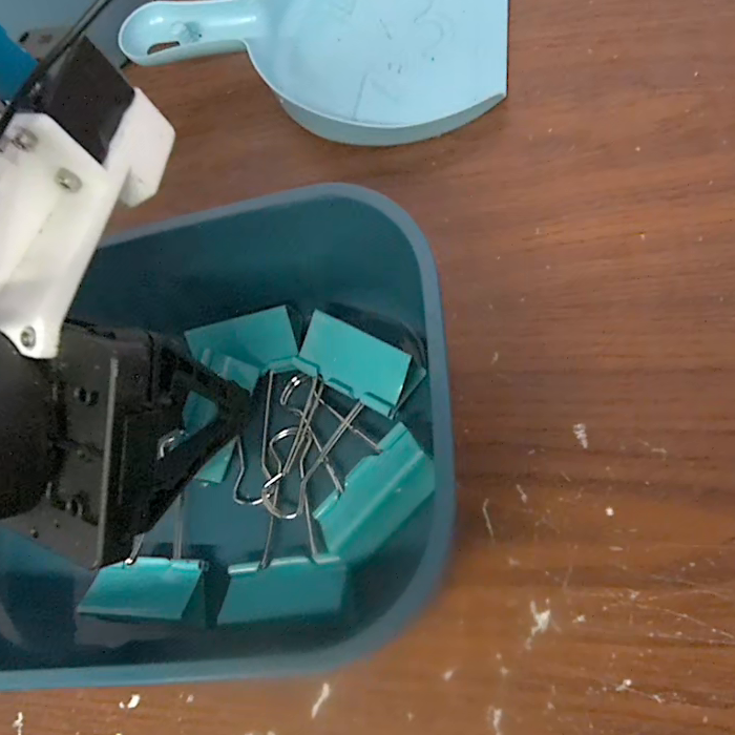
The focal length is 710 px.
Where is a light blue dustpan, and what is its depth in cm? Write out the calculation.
Pixel: (373, 22)
Edge pixels: (130, 16), (507, 16)
Size in the image = 507 - 130 = 377 px
Real size ≈ 20.1 cm
Depth = focal length · real size / size in the image = 710 · 20.1 / 377 = 37.9 cm
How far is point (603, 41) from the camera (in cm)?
33.5
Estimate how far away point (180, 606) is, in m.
0.290
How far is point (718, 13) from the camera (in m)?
0.320
